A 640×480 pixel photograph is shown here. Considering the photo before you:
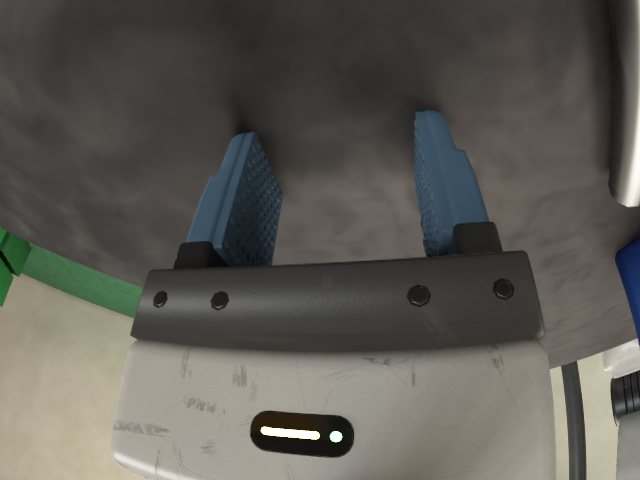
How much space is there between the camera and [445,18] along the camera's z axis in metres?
0.076

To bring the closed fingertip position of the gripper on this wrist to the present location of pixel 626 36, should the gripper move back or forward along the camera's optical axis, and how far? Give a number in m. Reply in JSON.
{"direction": "back", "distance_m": 0.077}

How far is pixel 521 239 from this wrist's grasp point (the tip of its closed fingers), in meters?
0.119

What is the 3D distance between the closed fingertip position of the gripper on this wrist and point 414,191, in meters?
0.038

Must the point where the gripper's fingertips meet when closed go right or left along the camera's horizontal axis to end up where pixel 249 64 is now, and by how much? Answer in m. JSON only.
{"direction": "left", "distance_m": 0.031}

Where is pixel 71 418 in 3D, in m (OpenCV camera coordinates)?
(-2.579, 1.852, 2.352)

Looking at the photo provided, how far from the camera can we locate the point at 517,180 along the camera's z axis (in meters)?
0.127

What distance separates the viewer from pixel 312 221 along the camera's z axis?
16.4cm

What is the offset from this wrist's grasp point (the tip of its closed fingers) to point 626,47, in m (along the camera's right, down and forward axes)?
(0.080, -0.023, -0.074)

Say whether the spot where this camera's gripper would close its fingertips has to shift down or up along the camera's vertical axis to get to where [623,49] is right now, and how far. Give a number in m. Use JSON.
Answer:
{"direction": "up", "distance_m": 0.023}

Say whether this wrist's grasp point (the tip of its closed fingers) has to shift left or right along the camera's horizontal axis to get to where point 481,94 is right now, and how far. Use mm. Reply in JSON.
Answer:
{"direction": "right", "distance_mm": 47}

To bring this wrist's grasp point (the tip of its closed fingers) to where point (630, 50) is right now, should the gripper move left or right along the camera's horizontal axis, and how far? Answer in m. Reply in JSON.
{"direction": "right", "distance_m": 0.081}

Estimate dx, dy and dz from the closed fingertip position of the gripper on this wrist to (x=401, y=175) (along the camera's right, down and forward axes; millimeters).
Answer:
(26, 6, 6)

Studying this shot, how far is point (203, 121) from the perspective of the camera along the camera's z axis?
0.114 metres

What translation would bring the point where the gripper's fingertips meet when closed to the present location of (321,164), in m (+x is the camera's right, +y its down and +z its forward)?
(-0.008, 0.002, 0.004)

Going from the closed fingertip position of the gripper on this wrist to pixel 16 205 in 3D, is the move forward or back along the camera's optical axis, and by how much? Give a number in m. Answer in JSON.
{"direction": "forward", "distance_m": 0.038}

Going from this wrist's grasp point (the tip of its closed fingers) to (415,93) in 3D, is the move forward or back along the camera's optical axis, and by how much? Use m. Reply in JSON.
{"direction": "back", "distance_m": 0.027}
